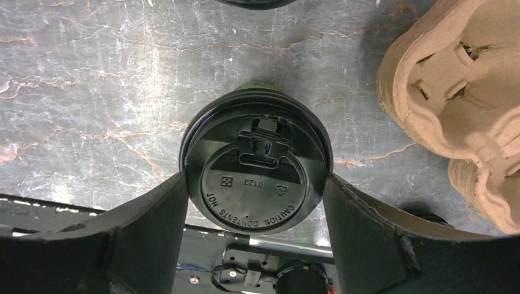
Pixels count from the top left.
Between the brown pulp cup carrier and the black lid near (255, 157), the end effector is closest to the black lid.
